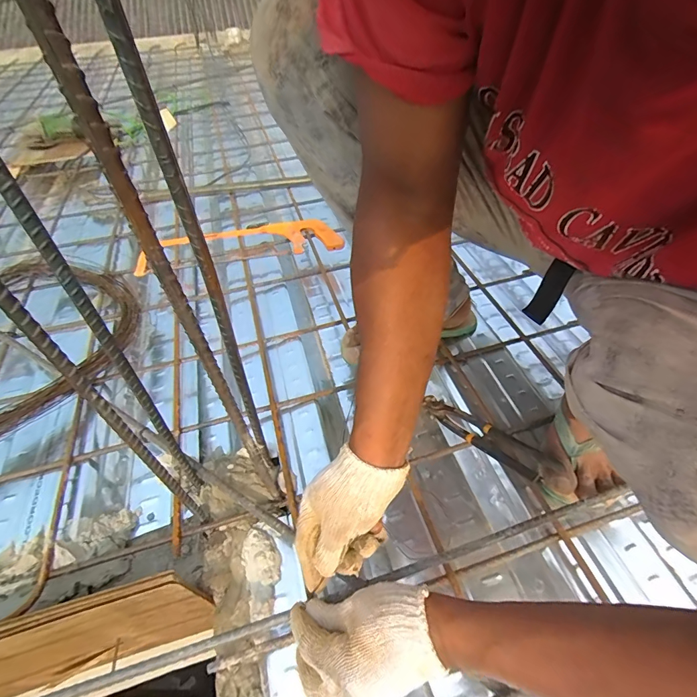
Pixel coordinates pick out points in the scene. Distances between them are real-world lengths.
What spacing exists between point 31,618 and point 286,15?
24.37 inches

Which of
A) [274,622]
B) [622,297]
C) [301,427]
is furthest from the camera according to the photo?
[301,427]

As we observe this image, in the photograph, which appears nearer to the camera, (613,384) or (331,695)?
(613,384)

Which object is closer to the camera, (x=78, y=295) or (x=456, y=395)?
(x=78, y=295)

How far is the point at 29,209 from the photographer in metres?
0.252

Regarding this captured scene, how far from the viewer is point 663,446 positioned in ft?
0.577

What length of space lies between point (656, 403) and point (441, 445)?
43.8 cm

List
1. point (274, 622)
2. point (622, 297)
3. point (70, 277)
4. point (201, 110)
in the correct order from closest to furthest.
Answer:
point (622, 297) < point (70, 277) < point (274, 622) < point (201, 110)

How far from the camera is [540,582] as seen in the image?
1.515ft

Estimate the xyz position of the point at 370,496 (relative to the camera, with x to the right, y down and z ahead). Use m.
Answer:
(0.019, 0.131, 0.336)

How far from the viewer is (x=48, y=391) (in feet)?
1.886

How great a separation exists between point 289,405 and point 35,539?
358 mm

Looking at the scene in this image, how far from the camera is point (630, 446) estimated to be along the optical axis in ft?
0.659

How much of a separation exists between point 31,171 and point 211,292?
4.838 feet

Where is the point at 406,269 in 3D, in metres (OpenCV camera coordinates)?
(0.051, -0.071, 0.337)

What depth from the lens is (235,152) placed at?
1.289 meters

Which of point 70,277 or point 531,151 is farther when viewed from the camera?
point 70,277

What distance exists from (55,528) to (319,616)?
37.1 cm

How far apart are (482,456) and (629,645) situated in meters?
0.319

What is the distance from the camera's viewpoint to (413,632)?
30.7 centimetres

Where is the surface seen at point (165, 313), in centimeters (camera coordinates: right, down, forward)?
(-39.8, -7.5, 82.6)

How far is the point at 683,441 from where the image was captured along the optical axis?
16.5cm

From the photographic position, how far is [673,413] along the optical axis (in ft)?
0.558
